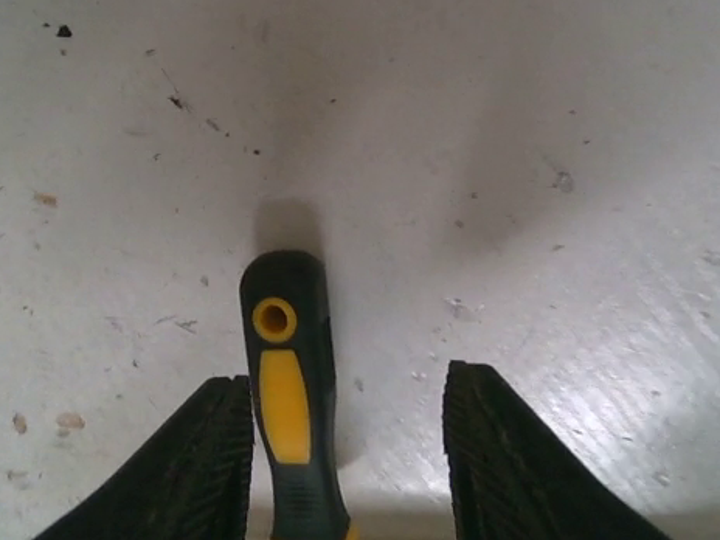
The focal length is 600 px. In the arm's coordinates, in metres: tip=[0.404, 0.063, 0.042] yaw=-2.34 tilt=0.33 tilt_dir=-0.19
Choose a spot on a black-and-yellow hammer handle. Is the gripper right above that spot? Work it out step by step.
Black-and-yellow hammer handle: at (284, 294)
Where the gripper would land: (361, 329)
Offset right in the image ≈ -0.013 m
Offset up in the image ≈ 0.012 m
Image right, in the arm's axes = (cos(yaw), sin(yaw)) = (cos(-2.34), sin(-2.34)) = (-0.696, -0.718)
Image up, in the arm's axes = (-sin(yaw), cos(yaw)) = (0.718, -0.696)
Move = offset right × image right + offset up × image up = -0.013 × (-0.696, -0.718) + 0.012 × (0.718, -0.696) = (0.018, 0.001) m
Target = tip + move = (0.404, 0.063) + (0.018, 0.001) = (0.422, 0.064) m
Distance to move = √(0.018² + 0.001²) = 0.018 m
Lined up (within 0.02 m)? 0.018 < 0.02, so yes
